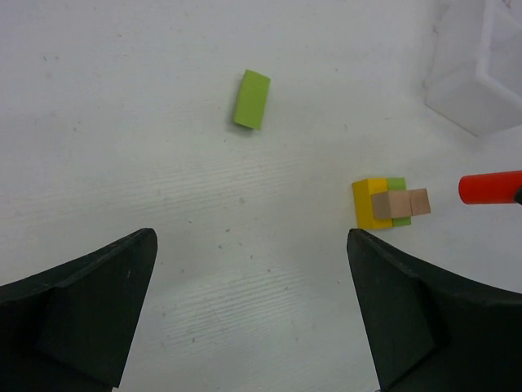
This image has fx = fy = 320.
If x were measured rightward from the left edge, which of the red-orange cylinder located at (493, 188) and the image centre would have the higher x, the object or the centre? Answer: the object
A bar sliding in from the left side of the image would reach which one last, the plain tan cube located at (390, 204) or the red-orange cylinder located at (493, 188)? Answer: the red-orange cylinder
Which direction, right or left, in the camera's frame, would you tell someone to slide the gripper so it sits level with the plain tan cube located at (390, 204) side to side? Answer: right
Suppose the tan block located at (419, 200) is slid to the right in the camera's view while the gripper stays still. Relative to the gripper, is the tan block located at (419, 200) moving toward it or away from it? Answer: away from it
